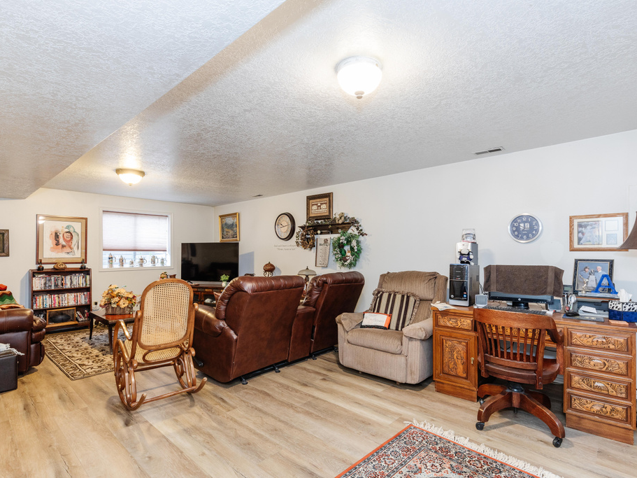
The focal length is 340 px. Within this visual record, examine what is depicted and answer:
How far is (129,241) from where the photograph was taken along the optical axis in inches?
284

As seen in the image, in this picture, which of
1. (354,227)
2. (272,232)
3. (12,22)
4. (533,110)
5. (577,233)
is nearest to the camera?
(12,22)

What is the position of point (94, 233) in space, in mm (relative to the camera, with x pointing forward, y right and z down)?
(6692, -4276, -108)

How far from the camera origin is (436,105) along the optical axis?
266cm

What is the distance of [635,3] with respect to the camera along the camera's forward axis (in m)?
1.53

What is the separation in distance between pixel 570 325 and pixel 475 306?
824 millimetres

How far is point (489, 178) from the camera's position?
4.03 meters

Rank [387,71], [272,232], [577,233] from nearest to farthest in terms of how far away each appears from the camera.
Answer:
[387,71] < [577,233] < [272,232]

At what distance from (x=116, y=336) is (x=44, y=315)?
408cm

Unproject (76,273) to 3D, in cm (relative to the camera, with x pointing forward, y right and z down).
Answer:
(622, -429, 62)

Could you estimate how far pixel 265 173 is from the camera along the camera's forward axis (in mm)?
4951

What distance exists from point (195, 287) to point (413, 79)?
19.9ft

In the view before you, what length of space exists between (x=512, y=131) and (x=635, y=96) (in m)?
0.89

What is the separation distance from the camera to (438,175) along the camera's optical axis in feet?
14.7

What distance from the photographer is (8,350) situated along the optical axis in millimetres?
3514

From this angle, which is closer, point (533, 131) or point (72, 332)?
point (533, 131)

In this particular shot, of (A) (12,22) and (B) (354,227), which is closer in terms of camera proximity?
(A) (12,22)

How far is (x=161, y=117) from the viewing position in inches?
114

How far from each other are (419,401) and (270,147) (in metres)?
2.95

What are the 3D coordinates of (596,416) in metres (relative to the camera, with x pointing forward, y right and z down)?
(2.52, 2.08, 1.33)

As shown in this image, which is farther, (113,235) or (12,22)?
(113,235)

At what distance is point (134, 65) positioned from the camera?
177 cm

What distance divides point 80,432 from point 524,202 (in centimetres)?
463
